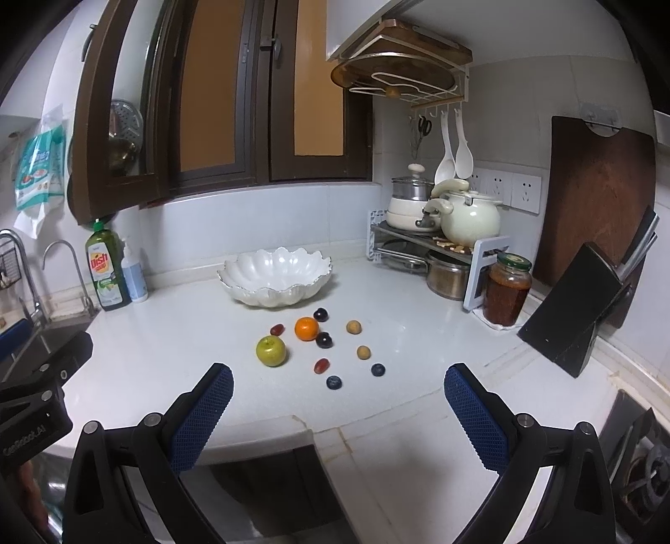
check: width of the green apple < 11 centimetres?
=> Yes.
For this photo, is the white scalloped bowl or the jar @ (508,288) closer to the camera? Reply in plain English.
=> Of the white scalloped bowl and the jar @ (508,288), the shallower in depth is the jar.
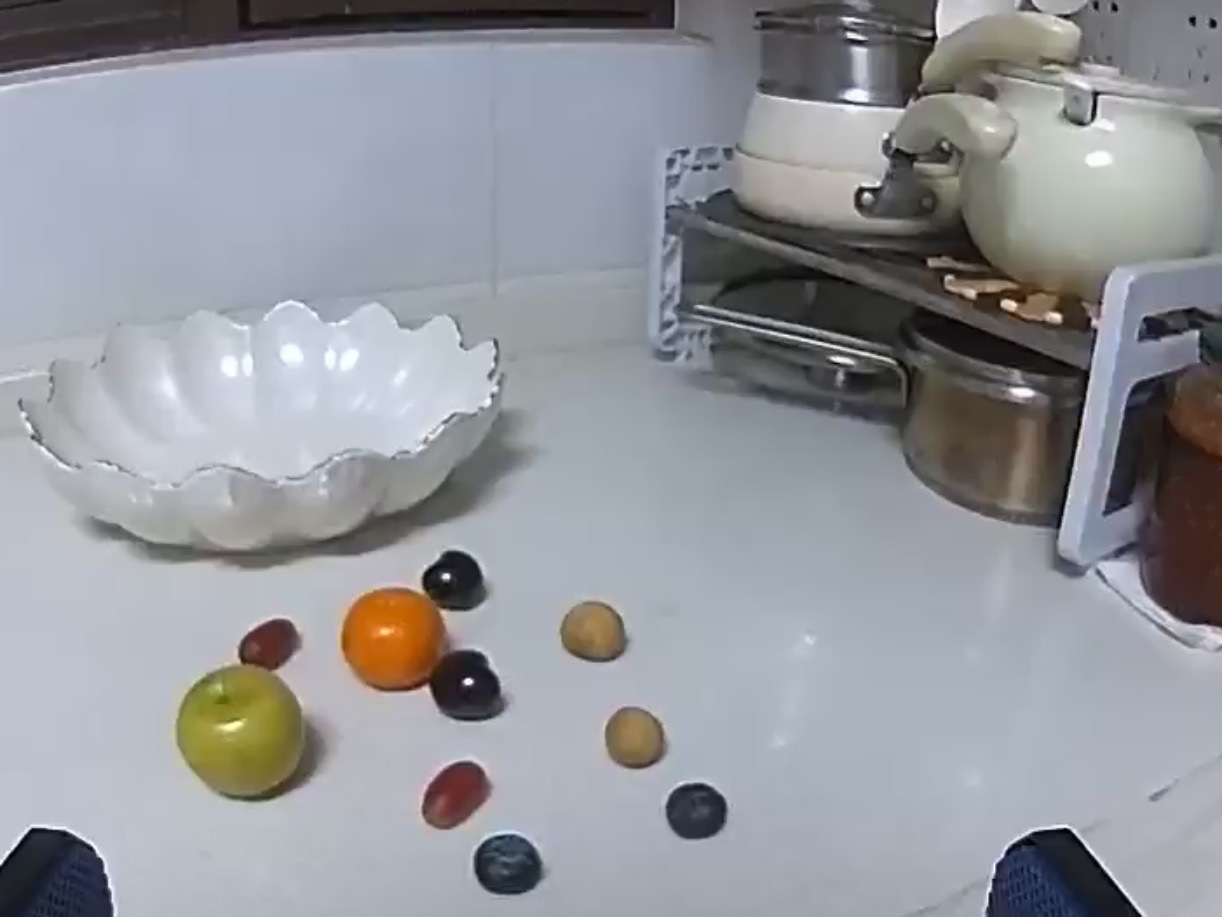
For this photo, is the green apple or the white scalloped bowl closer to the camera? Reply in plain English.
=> Of the green apple and the white scalloped bowl, the shallower in depth is the green apple.
